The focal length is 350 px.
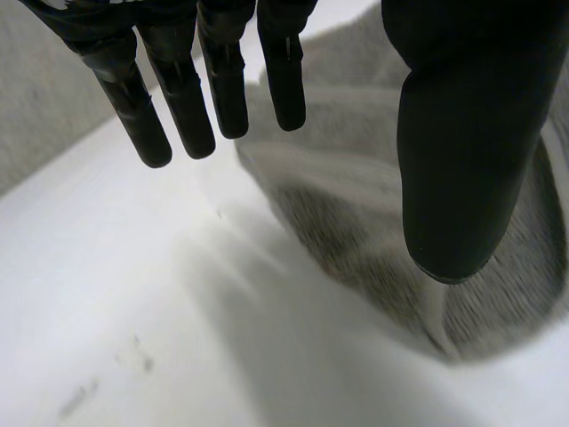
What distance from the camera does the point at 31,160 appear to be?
63.1 cm

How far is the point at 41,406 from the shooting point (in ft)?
0.896

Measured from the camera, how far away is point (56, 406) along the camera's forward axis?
269 millimetres

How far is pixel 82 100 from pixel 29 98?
0.261 feet

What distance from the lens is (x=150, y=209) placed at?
389mm

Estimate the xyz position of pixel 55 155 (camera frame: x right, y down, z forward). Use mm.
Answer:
(-430, -115, 648)

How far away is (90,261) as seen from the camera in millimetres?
361

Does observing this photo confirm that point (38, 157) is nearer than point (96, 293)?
No

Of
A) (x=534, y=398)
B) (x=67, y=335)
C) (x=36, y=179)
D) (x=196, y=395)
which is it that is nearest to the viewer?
(x=534, y=398)

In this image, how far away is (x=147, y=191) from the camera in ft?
1.366

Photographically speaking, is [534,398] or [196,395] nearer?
[534,398]

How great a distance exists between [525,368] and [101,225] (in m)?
0.405

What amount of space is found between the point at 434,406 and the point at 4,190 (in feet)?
2.443

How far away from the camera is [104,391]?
264 mm

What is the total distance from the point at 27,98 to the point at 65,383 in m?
0.536

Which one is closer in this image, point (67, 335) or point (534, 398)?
point (534, 398)

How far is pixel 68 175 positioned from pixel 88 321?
30.3 centimetres

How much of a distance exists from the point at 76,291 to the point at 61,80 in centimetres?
46.2

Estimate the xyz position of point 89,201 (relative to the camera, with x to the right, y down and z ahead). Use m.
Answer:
(-0.249, -0.019, 0.441)

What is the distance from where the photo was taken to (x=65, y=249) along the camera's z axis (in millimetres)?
387

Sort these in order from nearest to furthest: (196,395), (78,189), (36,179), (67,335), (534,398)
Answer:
(534,398) < (196,395) < (67,335) < (78,189) < (36,179)

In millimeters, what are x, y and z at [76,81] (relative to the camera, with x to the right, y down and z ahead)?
(-379, -245, 628)

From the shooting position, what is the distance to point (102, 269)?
1.140 ft
